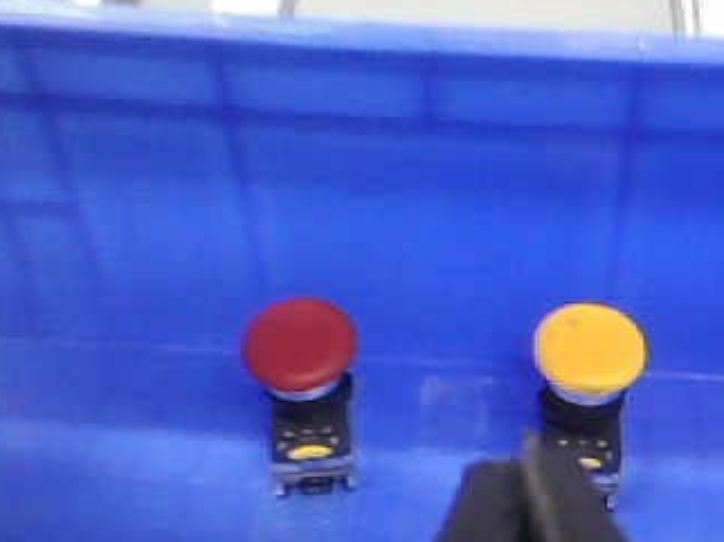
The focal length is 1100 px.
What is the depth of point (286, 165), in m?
0.382
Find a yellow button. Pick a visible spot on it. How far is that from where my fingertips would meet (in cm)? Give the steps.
Where the fingertips would meet: pixel (525, 537), depth ≈ 11.7 cm
Yellow button: pixel (587, 340), depth ≈ 36.5 cm
Forward = object depth - fingertip depth = 36.5 - 11.7 = 24.8 cm
Right of the fingertips ≈ 2.2 cm
Down from the fingertips ≈ 0.2 cm
Distance = sqrt(forward^2 + right^2 + down^2) = sqrt(24.8^2 + 2.2^2 + 0.2^2) = 24.9 cm
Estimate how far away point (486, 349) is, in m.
0.440
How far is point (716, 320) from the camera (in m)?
0.424
